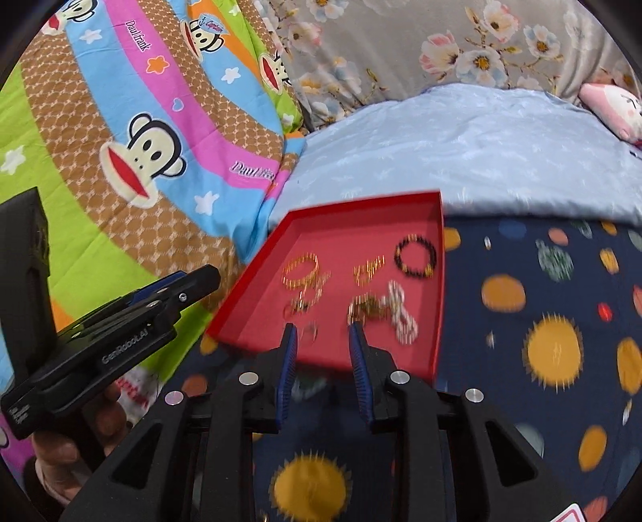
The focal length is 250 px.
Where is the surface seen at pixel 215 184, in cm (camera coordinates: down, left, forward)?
(-19.0, 23.4, 48.8)

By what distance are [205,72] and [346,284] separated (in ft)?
2.443

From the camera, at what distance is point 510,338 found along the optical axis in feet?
0.551

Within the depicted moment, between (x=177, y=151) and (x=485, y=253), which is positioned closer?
(x=485, y=253)

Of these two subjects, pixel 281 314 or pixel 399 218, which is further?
pixel 399 218

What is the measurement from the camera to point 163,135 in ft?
1.311

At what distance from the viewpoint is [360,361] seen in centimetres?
9.1

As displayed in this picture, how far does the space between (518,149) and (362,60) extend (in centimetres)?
76.6

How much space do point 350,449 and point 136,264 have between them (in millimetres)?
390

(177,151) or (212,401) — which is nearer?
(212,401)

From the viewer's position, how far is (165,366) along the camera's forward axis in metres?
0.294

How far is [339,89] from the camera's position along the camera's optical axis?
34.45 inches

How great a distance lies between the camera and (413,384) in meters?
0.073

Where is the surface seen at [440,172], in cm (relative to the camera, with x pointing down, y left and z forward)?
(-15.8, -19.0, 34.7)

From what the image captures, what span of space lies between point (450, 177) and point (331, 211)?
0.647 ft

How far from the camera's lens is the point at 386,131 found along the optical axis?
61.9 cm

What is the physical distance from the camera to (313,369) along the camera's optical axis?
0.212 m

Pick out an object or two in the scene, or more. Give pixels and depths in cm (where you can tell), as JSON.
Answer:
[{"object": "black bead bracelet", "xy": [415, 257]}, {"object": "planet-print sheet", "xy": [542, 321]}, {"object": "pearl strand", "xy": [401, 313]}, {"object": "red tray", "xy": [249, 297], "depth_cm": 32.1}, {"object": "gold bangle", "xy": [301, 270]}, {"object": "gold chain", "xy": [367, 271]}]
